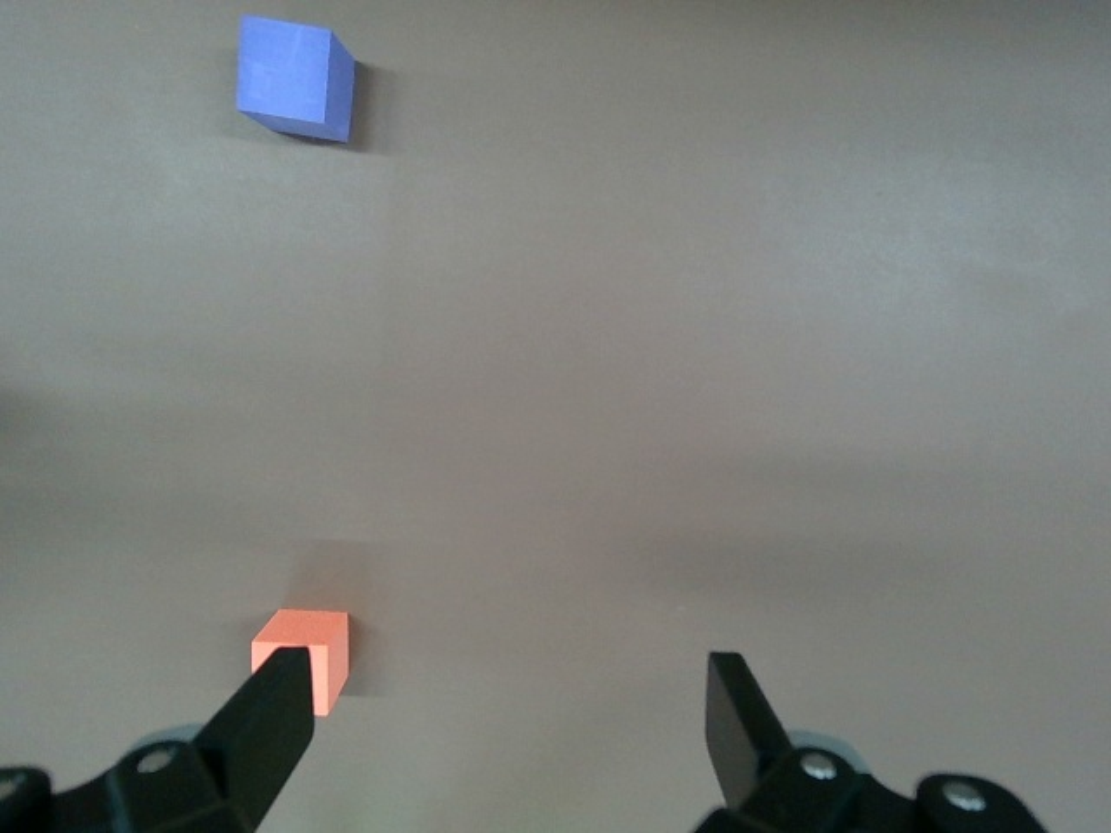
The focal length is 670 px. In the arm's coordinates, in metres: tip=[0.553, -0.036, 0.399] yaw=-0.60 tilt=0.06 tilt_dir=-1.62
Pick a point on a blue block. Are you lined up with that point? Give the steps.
Blue block: pixel (295, 91)
Spot straight below the gripper: (526, 410)
Error right in the picture ≈ -0.151 m
Error up in the picture ≈ 0.233 m
Picture right, in the arm's axes = (cos(yaw), sin(yaw)) = (cos(-0.60), sin(-0.60)) = (0.825, -0.565)
Picture up, in the arm's axes = (-sin(yaw), cos(yaw)) = (0.565, 0.825)
Move = error right * picture right + error up * picture up = -0.151 * (0.825, -0.565) + 0.233 * (0.565, 0.825) = (0.007, 0.278) m
Goal = tip + move = (0.553, -0.036) + (0.007, 0.278) = (0.560, 0.242) m
Length of the move = sqrt(0.007^2 + 0.278^2) = 0.278 m
Lined up (within 0.02 m)? 0.278 >= 0.02, so no
